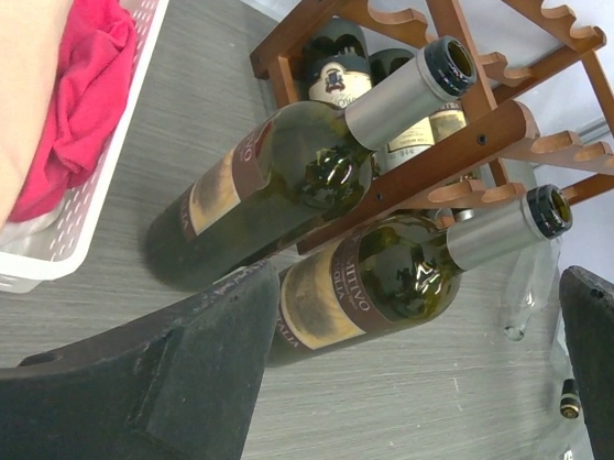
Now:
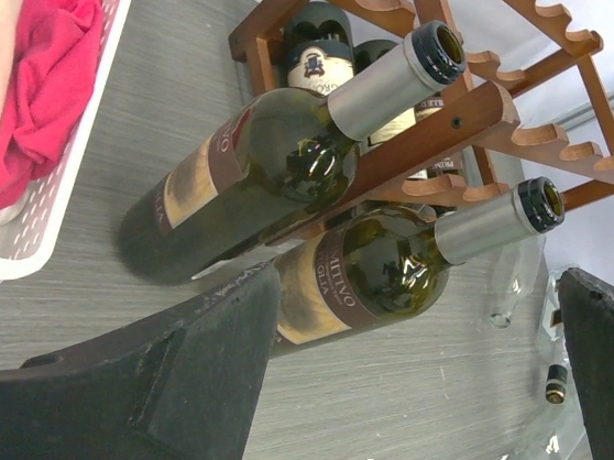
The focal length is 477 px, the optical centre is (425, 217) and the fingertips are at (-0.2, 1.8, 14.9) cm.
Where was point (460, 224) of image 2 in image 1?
[471, 230]
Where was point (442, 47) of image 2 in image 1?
[453, 61]
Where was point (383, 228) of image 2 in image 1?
[397, 235]
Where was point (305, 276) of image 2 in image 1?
[322, 282]
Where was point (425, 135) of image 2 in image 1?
[453, 150]
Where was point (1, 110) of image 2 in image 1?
[43, 124]
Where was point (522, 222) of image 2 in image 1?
[530, 228]
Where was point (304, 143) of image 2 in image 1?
[322, 153]
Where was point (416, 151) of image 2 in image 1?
[445, 165]
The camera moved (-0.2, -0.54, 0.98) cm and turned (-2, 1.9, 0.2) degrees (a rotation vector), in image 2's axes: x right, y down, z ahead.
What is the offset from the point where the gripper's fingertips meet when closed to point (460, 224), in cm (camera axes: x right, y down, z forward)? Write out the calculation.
In image 1: (471, 230)
Lens distortion: small, but there's too little parallax to triangulate reliably
Depth by eye: about 26.1 cm
Right of the camera = (x - centre x) * depth / focal length = (460 - 425) * 26.1 / 477 = 1.9 cm
Down from the camera = (y - centre y) * depth / focal length = (224 - 217) * 26.1 / 477 = 0.4 cm
From the fingertips = (right, down, depth) - fingertips = (1.9, 0.4, 26.1) - (-0.2, 1.8, 14.9) = (2.1, -1.4, 11.2) cm
Between the fingers? no
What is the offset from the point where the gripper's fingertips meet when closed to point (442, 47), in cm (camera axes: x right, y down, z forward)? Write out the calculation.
In image 1: (453, 61)
Lens distortion: small
Corrected for the turn = (453, 61) rotated by (2, -1.9, -0.2) degrees = (437, 43)
Shift in x = 437 - 442 = -5 px, too small to triangulate
Depth by eye: about 20.9 cm
Right of the camera = (x - centre x) * depth / focal length = (442 - 425) * 20.9 / 477 = 0.7 cm
Down from the camera = (y - centre y) * depth / focal length = (47 - 217) * 20.9 / 477 = -7.4 cm
From the fingertips = (right, down, depth) - fingertips = (0.7, -7.4, 20.9) - (-0.2, 1.8, 14.9) = (0.9, -9.2, 6.0) cm
Between the fingers? no
